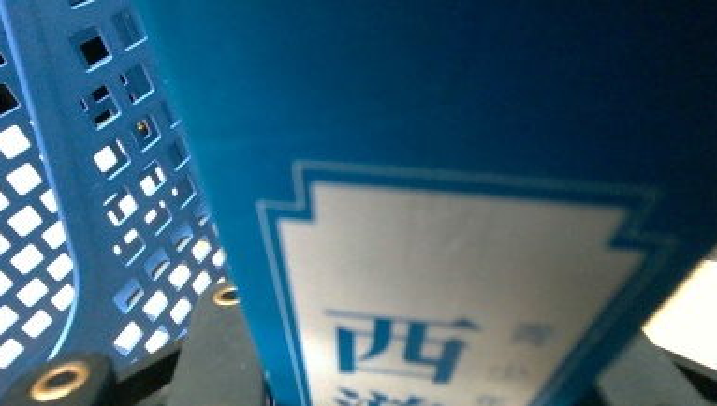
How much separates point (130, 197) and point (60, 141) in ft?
0.121

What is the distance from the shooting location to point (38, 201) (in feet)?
0.663

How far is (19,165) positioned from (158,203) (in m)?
0.079

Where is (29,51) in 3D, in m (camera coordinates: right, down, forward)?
(-0.096, -0.044, 0.114)

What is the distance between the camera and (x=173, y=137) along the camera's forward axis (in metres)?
0.176

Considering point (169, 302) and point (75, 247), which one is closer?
point (75, 247)

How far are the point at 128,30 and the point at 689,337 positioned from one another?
32.0 cm

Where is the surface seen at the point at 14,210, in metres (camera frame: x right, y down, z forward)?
(-0.167, 0.004, 0.192)

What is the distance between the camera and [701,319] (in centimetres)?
24.5

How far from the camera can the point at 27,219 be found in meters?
0.199

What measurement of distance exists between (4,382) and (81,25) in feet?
0.588

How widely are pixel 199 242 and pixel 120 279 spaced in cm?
4.7

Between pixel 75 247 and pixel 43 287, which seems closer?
pixel 75 247

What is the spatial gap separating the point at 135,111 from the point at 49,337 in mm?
151

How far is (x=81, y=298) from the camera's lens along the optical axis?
0.151m

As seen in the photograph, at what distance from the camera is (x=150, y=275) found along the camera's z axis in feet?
0.596

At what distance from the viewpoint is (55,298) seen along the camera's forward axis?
218mm

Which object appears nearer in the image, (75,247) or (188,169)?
(75,247)

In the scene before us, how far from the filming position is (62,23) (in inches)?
4.76

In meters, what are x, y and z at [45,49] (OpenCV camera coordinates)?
(-0.094, -0.046, 0.118)

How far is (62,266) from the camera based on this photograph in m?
0.221
